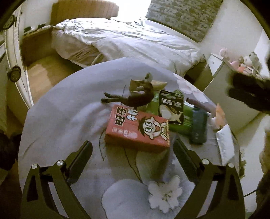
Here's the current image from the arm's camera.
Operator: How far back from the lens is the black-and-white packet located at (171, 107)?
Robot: About 18.6 cm
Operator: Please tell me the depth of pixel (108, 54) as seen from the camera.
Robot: About 50.0 cm
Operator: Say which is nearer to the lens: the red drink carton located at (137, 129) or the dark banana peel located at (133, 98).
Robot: The red drink carton
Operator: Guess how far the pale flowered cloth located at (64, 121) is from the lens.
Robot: About 12.9 cm
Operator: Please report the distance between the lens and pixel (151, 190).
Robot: About 11.1 cm
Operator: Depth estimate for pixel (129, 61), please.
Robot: About 27.6 cm
